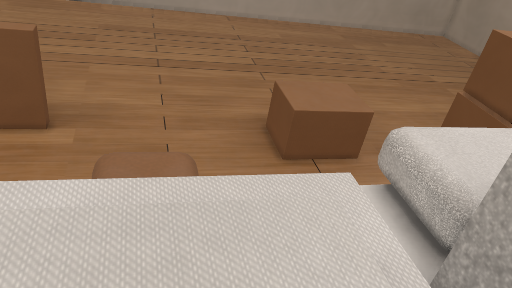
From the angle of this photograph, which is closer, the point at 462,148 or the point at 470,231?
the point at 470,231

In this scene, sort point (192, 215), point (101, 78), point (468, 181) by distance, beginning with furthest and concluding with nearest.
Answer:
point (101, 78), point (468, 181), point (192, 215)

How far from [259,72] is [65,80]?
134.3cm

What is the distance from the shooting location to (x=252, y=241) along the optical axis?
22.7 centimetres

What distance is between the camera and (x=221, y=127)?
2.251m

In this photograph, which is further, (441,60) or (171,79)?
(441,60)

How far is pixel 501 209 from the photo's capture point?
35.6 cm

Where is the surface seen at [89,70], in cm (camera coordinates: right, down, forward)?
(-108.4, -47.9, 257.7)

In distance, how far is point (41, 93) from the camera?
1855 mm

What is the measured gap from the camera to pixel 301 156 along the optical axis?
2.097 meters

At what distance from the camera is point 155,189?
340mm

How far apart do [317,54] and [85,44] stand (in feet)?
6.366

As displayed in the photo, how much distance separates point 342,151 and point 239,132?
1.902 feet

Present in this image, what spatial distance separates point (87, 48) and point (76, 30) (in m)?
0.382

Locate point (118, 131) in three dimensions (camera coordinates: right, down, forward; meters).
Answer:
(-0.712, -0.065, 2.049)

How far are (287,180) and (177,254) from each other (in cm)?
18.7

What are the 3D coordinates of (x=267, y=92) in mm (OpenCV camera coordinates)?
(80, -357, 2743)

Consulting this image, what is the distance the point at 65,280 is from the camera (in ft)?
0.614

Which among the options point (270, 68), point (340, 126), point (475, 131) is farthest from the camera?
point (270, 68)

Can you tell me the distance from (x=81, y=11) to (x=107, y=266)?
12.603 ft

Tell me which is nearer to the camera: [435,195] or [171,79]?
[435,195]

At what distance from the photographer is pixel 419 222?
567 mm

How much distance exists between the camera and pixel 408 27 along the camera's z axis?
479.2 centimetres
